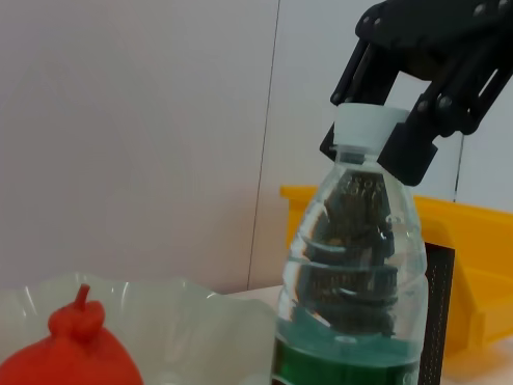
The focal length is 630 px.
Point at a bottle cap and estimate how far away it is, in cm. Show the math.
Pixel: (363, 125)
Edge pixels: (366, 149), (374, 105)
Span in pixels = √((374 − 366)² + (149 − 105)²) = 45 px
Real span ≈ 1.9 cm
Distance from the camera = focal length × real span / span in pixels = 630 × 1.9 / 45 = 26.6 cm
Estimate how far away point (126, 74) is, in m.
0.55
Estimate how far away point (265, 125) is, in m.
0.67
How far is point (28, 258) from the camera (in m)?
0.51
